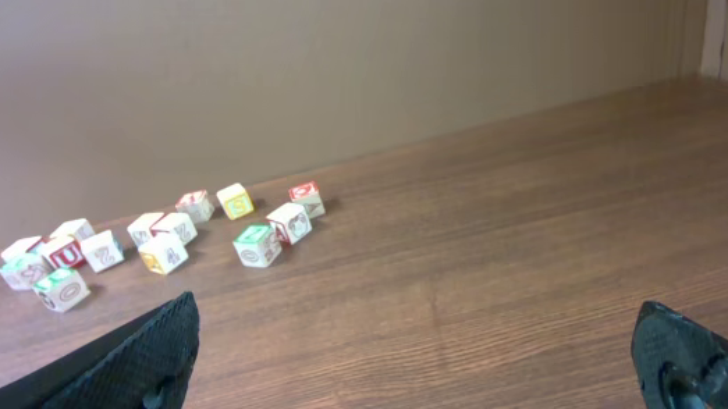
the tree cube at [288, 219] horizontal side vs hand: left
the tree cube at [288, 219] depth along approach from the jaw tips: 31.8 centimetres
